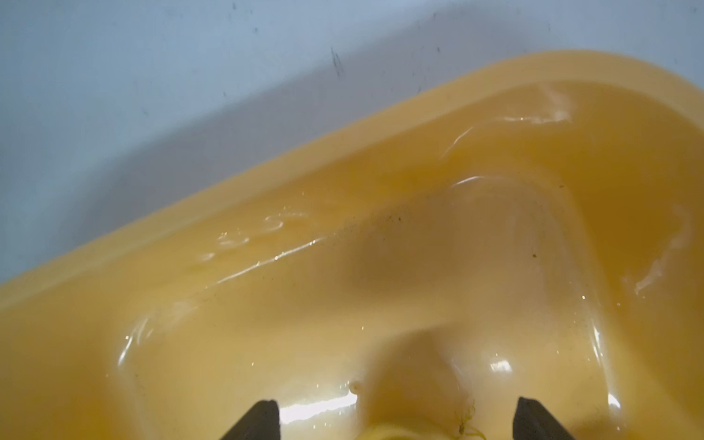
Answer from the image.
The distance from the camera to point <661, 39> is 11.7 centimeters.
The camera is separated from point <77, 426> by 13.8 centimeters.
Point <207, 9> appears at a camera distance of 14.0 centimeters.
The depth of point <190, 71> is 14.2 centimeters.
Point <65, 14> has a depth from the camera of 14.8 centimeters.
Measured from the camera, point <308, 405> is 14.0 centimeters away.
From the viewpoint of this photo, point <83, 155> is 15.0 centimeters away.
